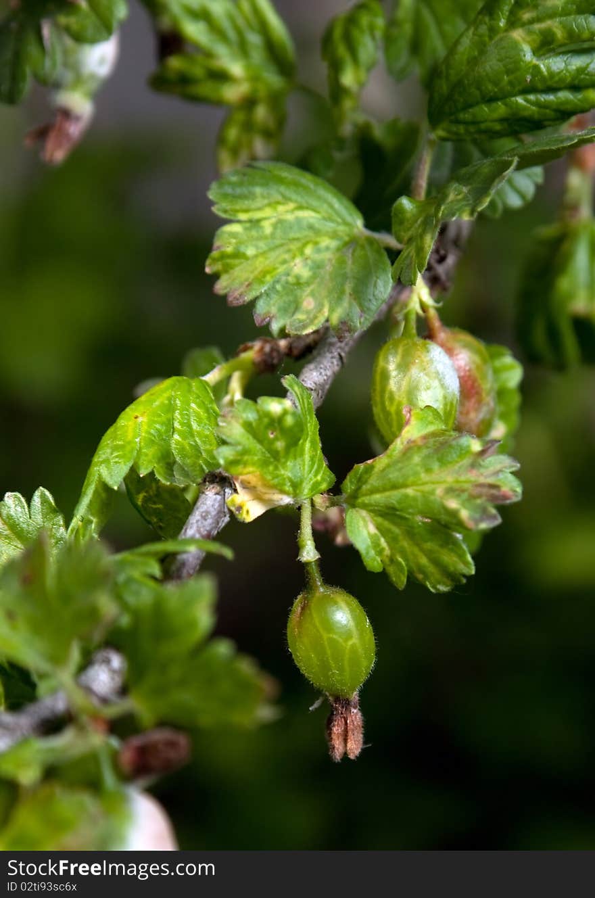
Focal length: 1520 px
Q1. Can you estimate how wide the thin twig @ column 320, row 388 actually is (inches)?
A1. That'd be about 0.2 in.

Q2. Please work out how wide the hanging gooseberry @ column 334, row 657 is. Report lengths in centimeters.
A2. About 1.0 cm, judging by the image.

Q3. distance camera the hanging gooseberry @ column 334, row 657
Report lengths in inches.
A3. Roughly 7.4 in from the viewpoint.

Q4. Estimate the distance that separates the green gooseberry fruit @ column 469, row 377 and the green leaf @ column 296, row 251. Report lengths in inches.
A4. Around 1.2 in, point to point.

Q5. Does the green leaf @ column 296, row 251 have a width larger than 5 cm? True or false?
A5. False.

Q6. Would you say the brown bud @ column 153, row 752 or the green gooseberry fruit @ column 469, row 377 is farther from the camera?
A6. My answer is the green gooseberry fruit.

